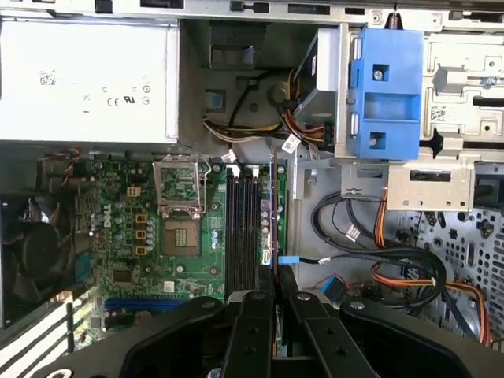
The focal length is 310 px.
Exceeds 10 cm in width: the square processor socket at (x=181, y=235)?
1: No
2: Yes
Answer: 1: No
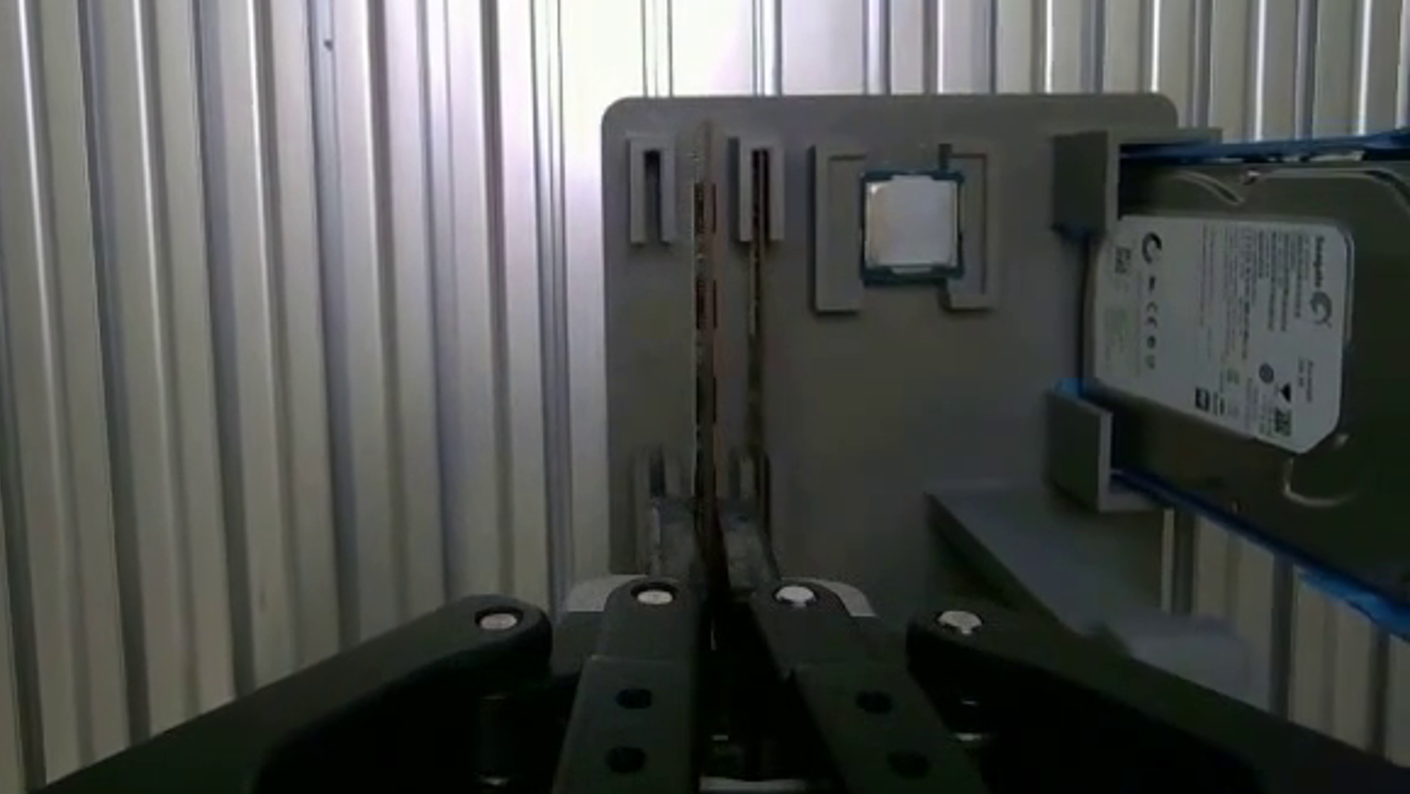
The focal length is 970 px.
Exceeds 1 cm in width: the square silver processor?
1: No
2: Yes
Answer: 2: Yes
